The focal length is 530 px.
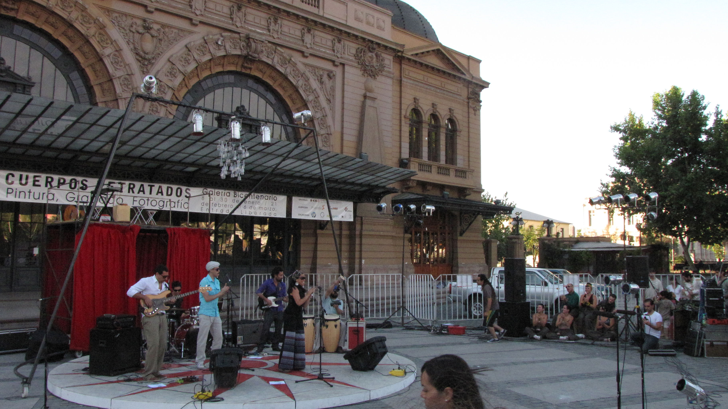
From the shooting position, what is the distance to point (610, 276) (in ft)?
54.4

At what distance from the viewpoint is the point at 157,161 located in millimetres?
16781

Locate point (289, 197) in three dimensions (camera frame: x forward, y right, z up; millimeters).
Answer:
(21328, -2978, 299)

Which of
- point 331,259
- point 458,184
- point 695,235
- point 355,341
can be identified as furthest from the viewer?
point 695,235

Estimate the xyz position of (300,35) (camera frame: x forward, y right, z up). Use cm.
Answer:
(2320, -278, 733)

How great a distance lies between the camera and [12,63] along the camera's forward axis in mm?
16688

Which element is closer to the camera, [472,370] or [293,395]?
[472,370]

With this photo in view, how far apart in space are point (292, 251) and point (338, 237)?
7.30 feet

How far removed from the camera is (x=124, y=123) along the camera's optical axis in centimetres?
905

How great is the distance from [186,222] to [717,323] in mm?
17219

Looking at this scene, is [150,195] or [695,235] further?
[695,235]

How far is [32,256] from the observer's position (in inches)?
672

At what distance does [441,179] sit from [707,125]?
20.1m

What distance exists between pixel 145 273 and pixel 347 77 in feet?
46.6

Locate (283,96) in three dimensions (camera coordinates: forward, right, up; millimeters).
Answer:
(23156, -3485, 4688)

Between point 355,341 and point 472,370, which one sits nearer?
point 472,370

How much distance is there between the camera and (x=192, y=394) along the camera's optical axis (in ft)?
26.8

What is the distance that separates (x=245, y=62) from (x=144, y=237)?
1024 cm

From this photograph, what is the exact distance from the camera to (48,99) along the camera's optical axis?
11445 mm

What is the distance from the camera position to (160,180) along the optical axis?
58.9ft

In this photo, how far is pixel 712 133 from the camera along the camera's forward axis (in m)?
34.2

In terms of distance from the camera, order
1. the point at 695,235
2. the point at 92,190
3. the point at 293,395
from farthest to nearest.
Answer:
the point at 695,235 → the point at 92,190 → the point at 293,395

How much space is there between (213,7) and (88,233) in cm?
1225
